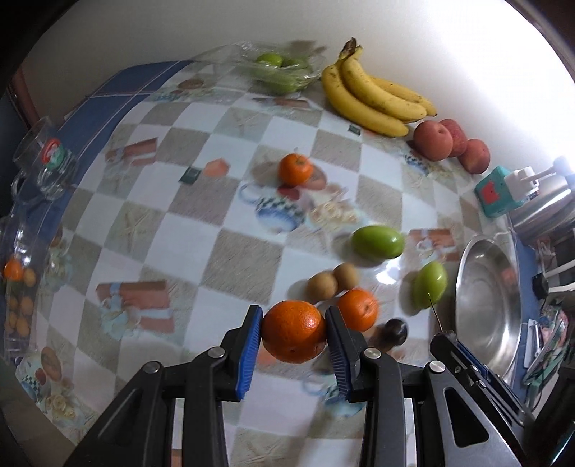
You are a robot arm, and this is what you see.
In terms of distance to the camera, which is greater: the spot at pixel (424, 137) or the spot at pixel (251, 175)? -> the spot at pixel (424, 137)
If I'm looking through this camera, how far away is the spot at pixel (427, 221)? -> about 26.4 centimeters
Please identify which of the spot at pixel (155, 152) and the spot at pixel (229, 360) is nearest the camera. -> the spot at pixel (229, 360)
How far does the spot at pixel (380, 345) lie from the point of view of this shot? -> about 20.3 centimeters
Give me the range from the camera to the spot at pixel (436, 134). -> about 26.9 centimeters
